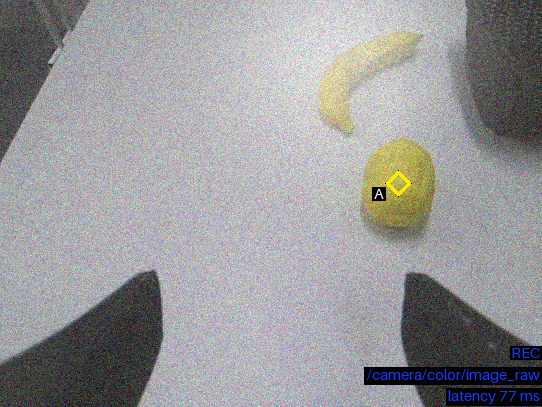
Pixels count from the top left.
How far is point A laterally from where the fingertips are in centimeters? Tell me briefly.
Looks like 10.4 cm right.
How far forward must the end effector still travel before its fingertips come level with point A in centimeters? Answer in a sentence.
It's 23.8 cm.
